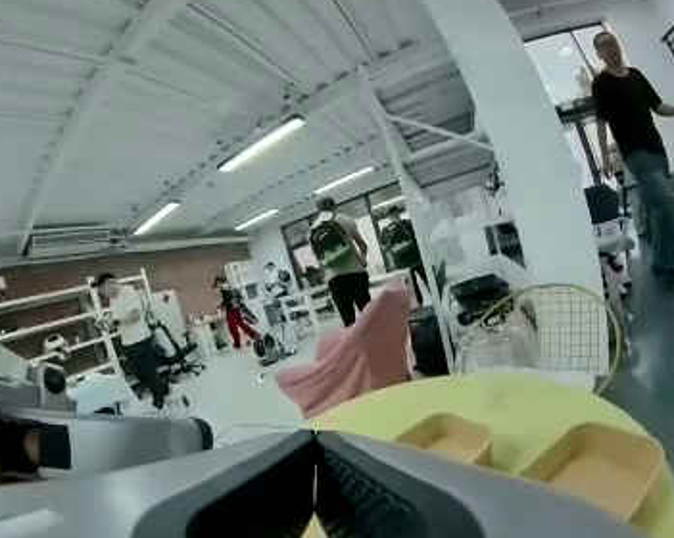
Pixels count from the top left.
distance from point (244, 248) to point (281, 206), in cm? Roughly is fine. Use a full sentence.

Going straight from point (244, 248) to point (281, 206) covers 136 centimeters.

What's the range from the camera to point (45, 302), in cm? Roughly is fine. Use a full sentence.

The depth of point (45, 302) is 316 centimeters.

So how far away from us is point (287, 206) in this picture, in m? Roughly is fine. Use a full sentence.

Measured from the camera, point (287, 206) is 5.12 meters away.

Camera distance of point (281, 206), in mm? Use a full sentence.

The z-distance from the camera to point (281, 206) is 5067 millimeters.

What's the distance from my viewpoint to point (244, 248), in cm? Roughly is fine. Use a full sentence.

From the viewpoint of this photo, point (244, 248) is 580 centimeters away.

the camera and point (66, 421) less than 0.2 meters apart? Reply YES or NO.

YES.

